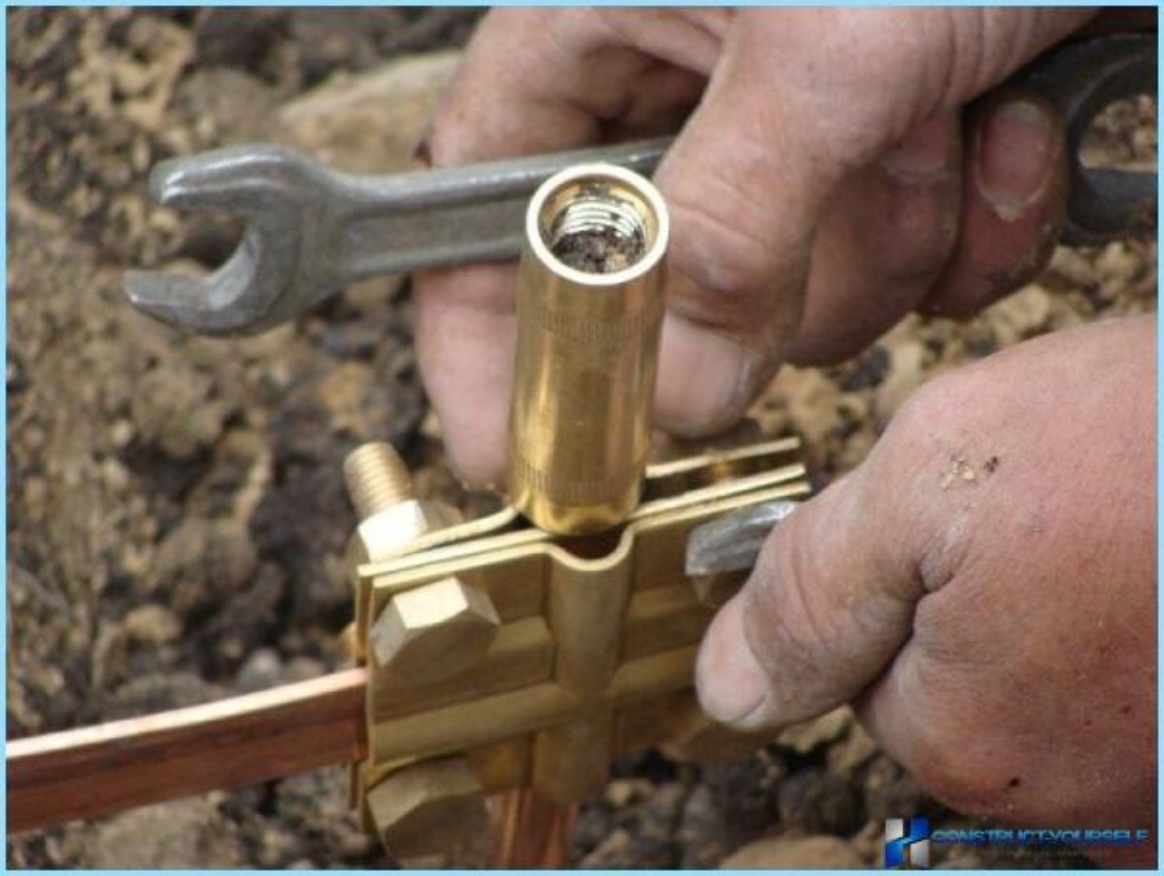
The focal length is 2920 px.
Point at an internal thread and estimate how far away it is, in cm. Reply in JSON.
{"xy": [598, 235], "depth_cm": 44.2}
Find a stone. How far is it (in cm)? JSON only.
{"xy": [369, 114], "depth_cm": 65.4}
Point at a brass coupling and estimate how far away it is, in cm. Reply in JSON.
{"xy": [586, 348], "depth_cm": 44.0}
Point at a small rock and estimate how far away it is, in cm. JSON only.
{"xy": [168, 838], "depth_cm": 56.3}
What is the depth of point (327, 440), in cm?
61.4
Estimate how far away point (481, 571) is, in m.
0.47
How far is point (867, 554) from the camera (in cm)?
45.3
